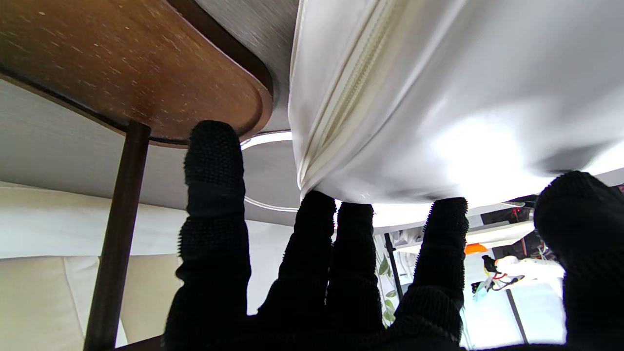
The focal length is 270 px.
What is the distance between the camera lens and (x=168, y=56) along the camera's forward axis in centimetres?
14.4

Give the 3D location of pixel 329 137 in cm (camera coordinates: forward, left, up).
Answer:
(9.2, -0.4, 1.2)

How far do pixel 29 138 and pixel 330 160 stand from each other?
25.4cm

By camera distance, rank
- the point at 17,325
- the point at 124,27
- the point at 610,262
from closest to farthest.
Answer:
1. the point at 610,262
2. the point at 124,27
3. the point at 17,325

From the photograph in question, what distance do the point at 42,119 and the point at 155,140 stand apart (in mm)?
71

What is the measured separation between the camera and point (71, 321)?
0.27m

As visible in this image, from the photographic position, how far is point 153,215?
387mm

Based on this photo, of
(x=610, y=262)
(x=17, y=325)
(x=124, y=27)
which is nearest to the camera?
(x=610, y=262)

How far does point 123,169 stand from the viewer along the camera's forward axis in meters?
0.18

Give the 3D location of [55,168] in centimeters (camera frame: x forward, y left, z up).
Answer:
(24.7, 24.8, 0.4)

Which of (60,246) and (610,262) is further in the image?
(60,246)

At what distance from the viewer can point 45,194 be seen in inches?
11.16

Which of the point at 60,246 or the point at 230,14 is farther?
the point at 60,246

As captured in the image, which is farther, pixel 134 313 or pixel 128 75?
pixel 134 313

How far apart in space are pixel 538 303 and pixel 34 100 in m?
3.43

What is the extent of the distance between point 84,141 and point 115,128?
4.8cm

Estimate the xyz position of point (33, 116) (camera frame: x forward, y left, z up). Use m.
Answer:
(0.180, 0.196, 0.039)

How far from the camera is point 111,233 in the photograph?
16.7cm

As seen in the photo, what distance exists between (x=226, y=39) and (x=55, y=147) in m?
0.19

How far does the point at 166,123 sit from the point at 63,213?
0.692 ft

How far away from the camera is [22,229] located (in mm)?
261

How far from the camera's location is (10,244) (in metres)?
0.25

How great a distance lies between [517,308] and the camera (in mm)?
2456
